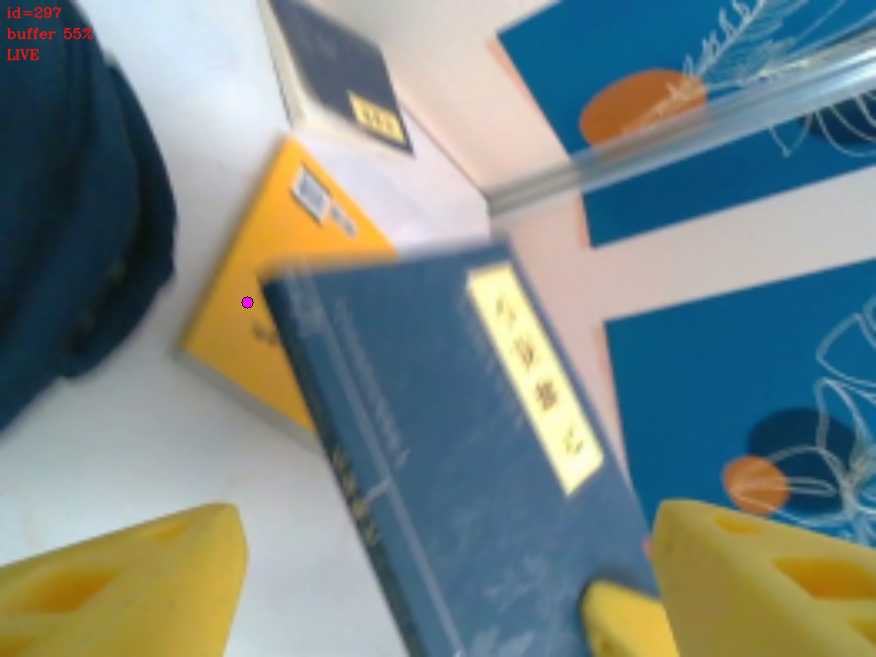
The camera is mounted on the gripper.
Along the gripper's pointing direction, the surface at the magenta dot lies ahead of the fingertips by 246 mm.
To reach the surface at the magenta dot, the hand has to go left.
